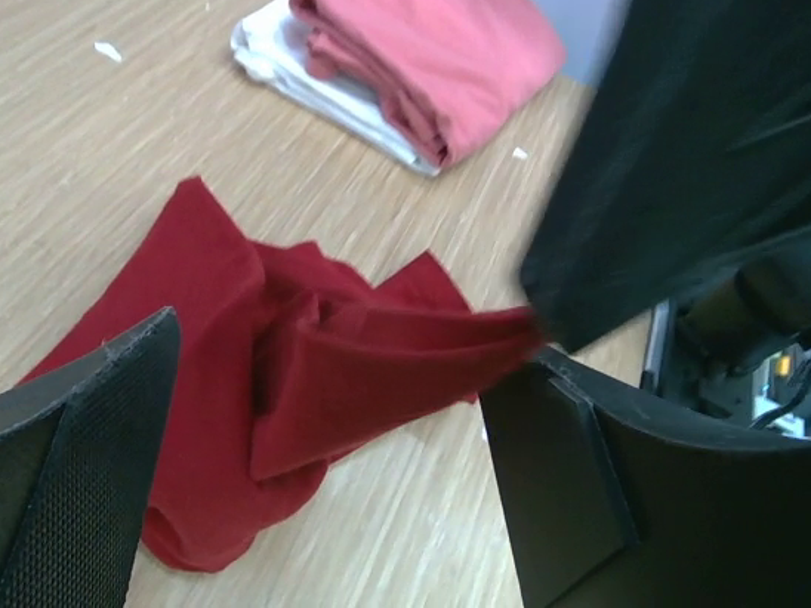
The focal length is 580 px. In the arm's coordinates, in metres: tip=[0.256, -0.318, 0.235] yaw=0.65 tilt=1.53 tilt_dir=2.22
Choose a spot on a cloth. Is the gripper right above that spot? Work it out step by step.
Cloth: at (453, 49)
Where the gripper would land: (265, 511)
Offset right in the image ≈ 0.135 m
Offset up in the image ≈ 0.389 m
Image right, in the arm's axes = (cos(yaw), sin(yaw)) = (cos(0.65), sin(0.65)) = (0.796, 0.605)
Image up, in the arm's axes = (-sin(yaw), cos(yaw)) = (-0.605, 0.796)
Move = offset right × image right + offset up × image up = 0.135 × (0.796, 0.605) + 0.389 × (-0.605, 0.796) = (-0.128, 0.391) m
Goal = tip + move = (0.256, -0.318) + (-0.128, 0.391) = (0.128, 0.073) m
Distance to move = √((-0.128)² + 0.391²) = 0.411 m
Lined up (within 0.02 m)? 0.411 ≥ 0.02, so no
